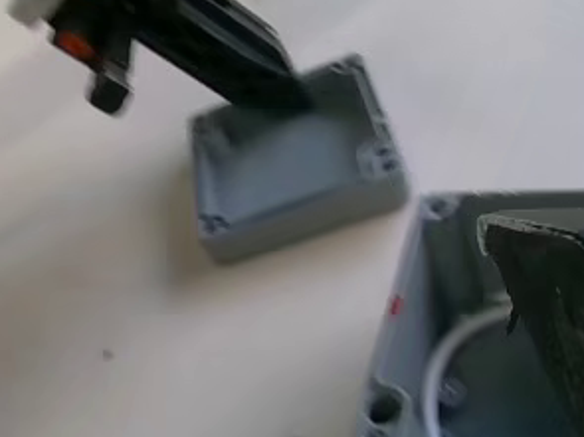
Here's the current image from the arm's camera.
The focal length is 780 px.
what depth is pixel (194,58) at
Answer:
The depth is 31.2 cm.
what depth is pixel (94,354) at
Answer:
The depth is 29.0 cm.
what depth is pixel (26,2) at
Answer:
The depth is 27.7 cm.
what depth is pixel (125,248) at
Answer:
The depth is 32.7 cm.
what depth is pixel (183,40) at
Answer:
The depth is 30.5 cm.
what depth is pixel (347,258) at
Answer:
The depth is 28.5 cm.
